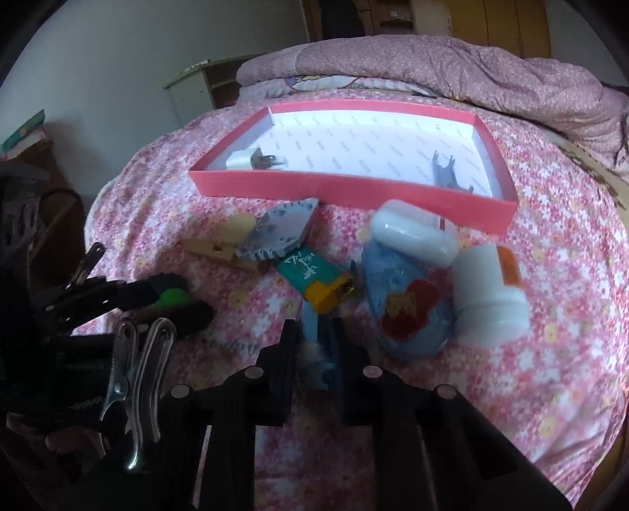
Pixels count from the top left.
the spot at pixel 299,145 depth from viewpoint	247 millimetres
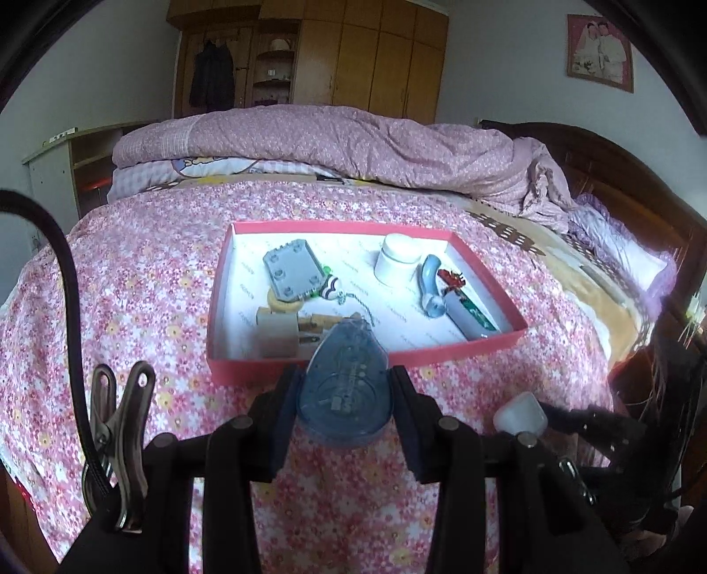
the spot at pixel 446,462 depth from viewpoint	63 millimetres
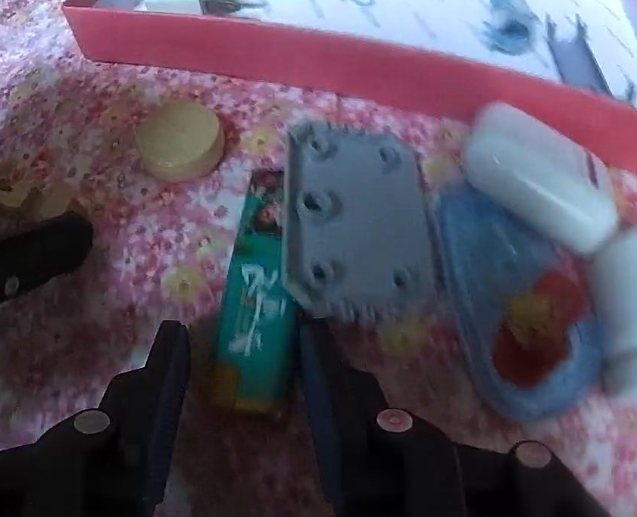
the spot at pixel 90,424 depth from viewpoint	74 millimetres
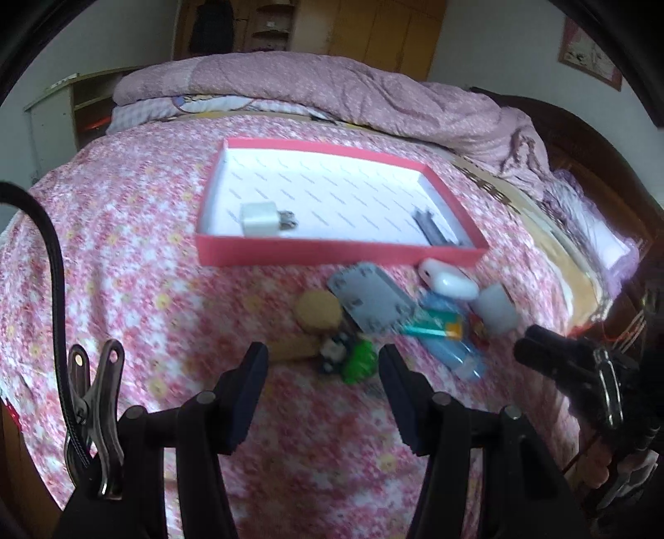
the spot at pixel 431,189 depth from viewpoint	317 millimetres
